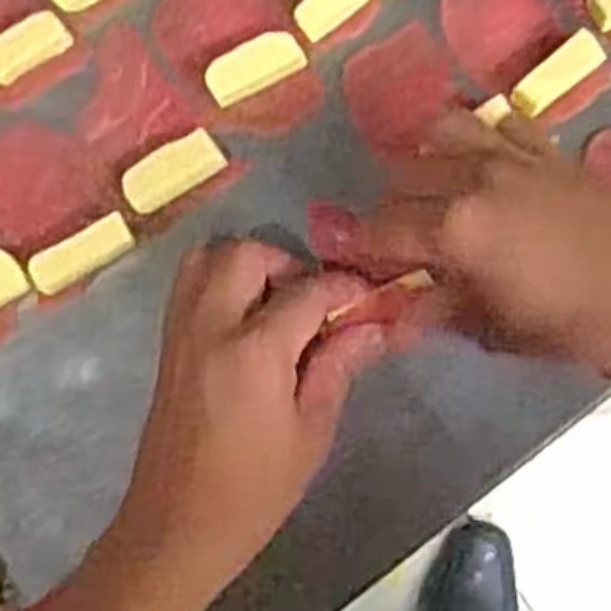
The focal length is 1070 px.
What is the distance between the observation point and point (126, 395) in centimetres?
50.6

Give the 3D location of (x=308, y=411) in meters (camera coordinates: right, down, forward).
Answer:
(0.002, 0.044, 0.455)

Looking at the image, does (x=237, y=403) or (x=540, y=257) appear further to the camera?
(x=237, y=403)

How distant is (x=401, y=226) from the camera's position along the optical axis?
432 millimetres

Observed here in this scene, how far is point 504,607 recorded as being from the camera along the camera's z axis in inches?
52.25

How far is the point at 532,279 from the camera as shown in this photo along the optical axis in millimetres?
382

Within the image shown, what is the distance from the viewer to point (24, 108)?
521 mm

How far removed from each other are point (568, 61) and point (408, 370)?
0.166m

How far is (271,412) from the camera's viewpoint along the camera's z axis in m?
0.427

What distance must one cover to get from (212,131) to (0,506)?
0.633 feet

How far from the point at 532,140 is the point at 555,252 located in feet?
0.232

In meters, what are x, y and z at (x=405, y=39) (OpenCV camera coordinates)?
(0.049, -0.132, 0.521)

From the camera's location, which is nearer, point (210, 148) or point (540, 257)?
point (540, 257)

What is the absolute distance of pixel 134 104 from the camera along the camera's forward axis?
527 mm

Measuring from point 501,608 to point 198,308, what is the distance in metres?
0.993

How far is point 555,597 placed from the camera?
4.417 feet

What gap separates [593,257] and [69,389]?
0.253 m

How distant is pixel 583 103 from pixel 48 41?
10.37 inches

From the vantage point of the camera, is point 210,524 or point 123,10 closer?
point 210,524

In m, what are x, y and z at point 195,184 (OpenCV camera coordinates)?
(-0.052, -0.058, 0.509)

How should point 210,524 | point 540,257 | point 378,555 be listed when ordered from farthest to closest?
point 378,555
point 210,524
point 540,257

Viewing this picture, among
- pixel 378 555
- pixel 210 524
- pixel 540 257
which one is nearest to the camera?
pixel 540 257

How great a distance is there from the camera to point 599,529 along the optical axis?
1354 mm
